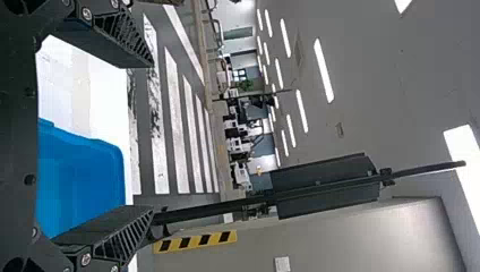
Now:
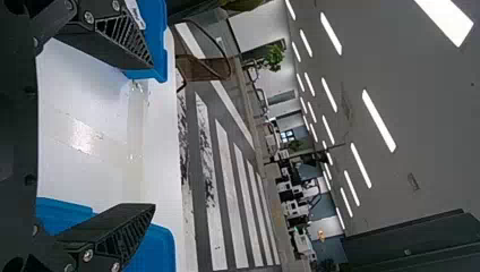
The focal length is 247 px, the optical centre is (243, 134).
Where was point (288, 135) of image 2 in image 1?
[240, 74]
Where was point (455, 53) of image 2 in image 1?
[396, 20]
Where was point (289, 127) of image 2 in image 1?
[242, 66]
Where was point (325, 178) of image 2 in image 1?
[270, 120]
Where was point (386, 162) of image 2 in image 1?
[323, 111]
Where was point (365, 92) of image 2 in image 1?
[317, 41]
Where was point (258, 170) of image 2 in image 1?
[206, 106]
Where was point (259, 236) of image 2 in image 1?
[202, 167]
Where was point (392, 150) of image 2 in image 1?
[329, 100]
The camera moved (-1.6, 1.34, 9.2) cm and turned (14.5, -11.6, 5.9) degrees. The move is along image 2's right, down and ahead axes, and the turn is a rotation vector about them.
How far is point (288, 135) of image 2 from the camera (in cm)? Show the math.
Same point in image 1: (240, 74)
Lens distortion: small
Without the rotation = (240, 74) rotated by (-14.5, 11.6, -5.9) degrees = (287, 135)
Shift in x = 287 - 288 = -1 px, too small to triangulate
Estimated depth ≈ 874.7 cm
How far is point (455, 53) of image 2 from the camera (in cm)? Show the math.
Same point in image 1: (396, 20)
Lens distortion: small
Without the rotation = (396, 20) rotated by (-14.5, 11.6, -5.9) degrees = (445, 60)
Shift in x = 445 - 455 = -10 px
Pixels from centre = 445 - 243 = 202 px
Depth = (focal length × move right - pixels from centre × move ahead) / shift = (247 × (-1.6) - 202 × 9.2) / (-10) = (-395.2 - 1858.4) / (-10) = -2253.6 / (-10) = 225.4 cm
